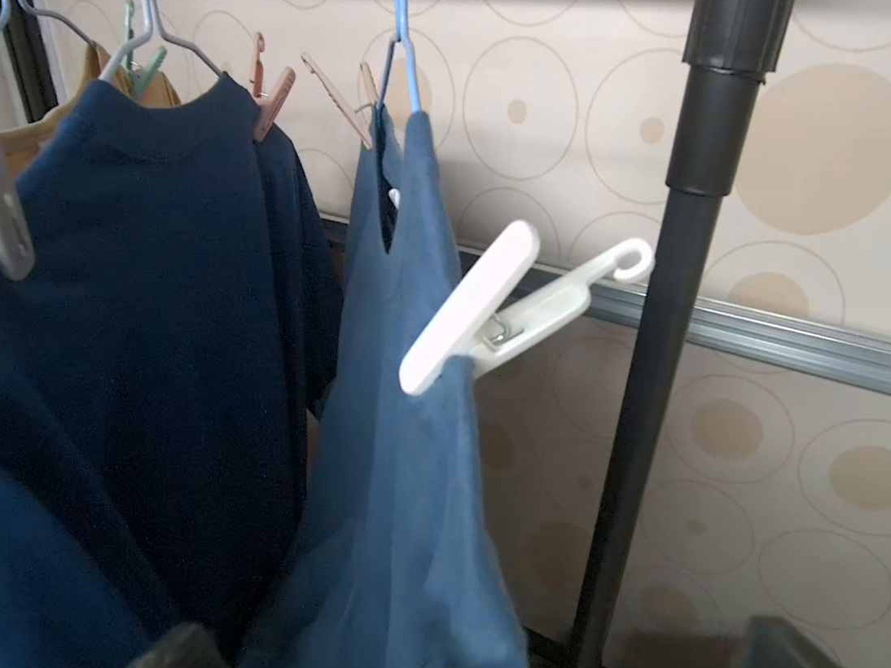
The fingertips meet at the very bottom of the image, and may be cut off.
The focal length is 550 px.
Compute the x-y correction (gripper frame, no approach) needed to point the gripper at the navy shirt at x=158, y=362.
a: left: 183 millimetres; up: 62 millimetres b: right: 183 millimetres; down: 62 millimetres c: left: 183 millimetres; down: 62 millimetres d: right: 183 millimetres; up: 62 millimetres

c

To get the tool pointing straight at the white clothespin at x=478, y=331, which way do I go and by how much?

Left: 2 millimetres; up: 18 millimetres.

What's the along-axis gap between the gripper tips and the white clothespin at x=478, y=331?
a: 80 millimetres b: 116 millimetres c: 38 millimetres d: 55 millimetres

a

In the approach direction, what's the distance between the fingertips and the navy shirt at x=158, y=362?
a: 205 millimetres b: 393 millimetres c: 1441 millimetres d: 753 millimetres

a

